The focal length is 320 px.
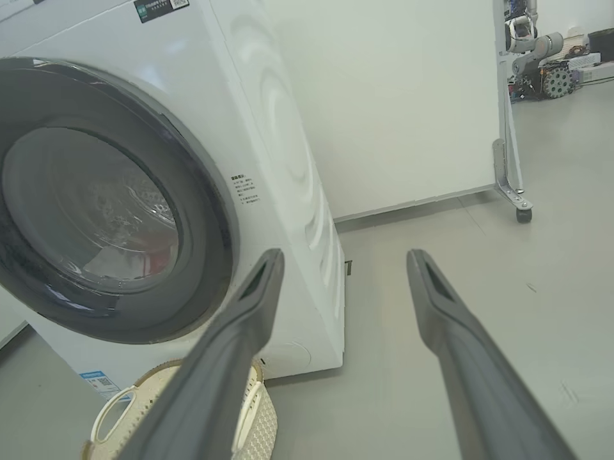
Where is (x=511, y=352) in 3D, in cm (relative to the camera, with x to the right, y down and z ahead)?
(39.8, 23.9, 56.5)

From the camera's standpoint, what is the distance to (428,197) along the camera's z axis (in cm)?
107.7

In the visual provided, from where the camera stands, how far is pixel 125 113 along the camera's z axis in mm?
395

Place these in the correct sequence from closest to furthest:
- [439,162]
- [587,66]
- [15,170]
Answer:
[15,170]
[439,162]
[587,66]

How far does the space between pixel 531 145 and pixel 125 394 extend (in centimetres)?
178.8

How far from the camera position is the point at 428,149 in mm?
1000

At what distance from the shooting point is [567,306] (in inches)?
24.15

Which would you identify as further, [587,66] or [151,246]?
[587,66]

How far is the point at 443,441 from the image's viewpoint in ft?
1.524

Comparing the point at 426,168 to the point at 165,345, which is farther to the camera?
the point at 426,168

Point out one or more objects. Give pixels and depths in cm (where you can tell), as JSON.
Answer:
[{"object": "white washing machine", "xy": [269, 115]}, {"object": "white wheeled cabinet", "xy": [409, 95], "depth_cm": 93.3}, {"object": "cream basket", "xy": [116, 409]}]

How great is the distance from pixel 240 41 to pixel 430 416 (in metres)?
0.667

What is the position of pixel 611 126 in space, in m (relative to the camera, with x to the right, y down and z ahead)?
(1.430, -0.496, 1.370)

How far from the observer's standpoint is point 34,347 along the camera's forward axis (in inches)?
45.20

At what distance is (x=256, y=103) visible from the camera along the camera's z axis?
49.2cm

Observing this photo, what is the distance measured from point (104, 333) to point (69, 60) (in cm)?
42.6

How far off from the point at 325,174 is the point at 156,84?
27.17 inches

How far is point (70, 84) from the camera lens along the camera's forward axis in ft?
1.245
